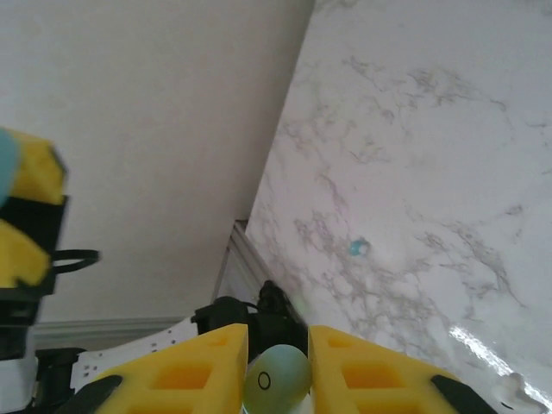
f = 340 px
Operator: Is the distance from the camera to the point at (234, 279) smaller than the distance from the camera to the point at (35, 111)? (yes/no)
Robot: no
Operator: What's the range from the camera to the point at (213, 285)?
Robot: 848 mm
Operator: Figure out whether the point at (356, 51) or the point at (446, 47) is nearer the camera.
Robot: the point at (446, 47)
